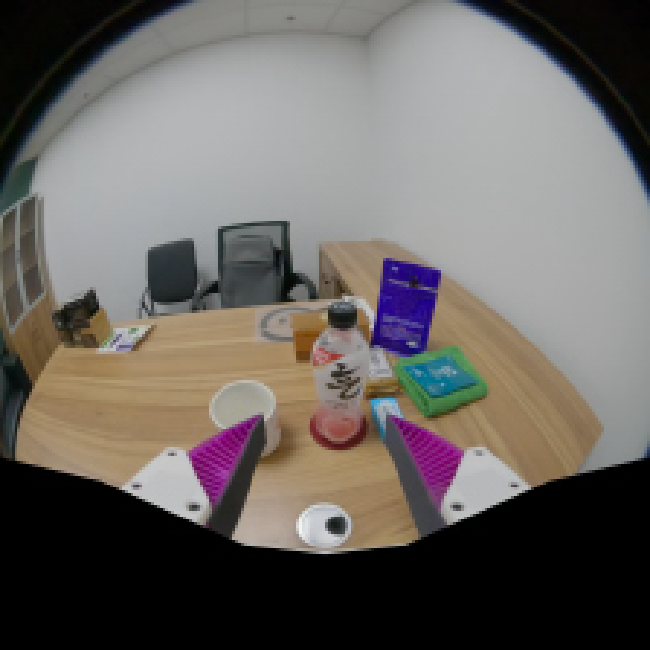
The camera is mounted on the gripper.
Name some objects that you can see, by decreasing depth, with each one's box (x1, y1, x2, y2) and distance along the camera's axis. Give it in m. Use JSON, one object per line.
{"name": "black office chair", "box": [139, 238, 206, 316], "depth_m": 1.360}
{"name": "black office chair", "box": [200, 221, 319, 308], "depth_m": 1.205}
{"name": "wooden box", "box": [293, 308, 371, 360], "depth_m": 0.492}
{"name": "purple pouch", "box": [371, 258, 441, 357], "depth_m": 0.489}
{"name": "blue packet", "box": [403, 357, 476, 398], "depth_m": 0.421}
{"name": "small blue box", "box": [369, 398, 403, 441], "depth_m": 0.385}
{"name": "green cloth", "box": [392, 345, 488, 418], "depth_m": 0.367}
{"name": "white mug", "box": [209, 380, 281, 458], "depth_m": 0.344}
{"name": "clear plastic bottle", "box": [310, 302, 369, 447], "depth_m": 0.262}

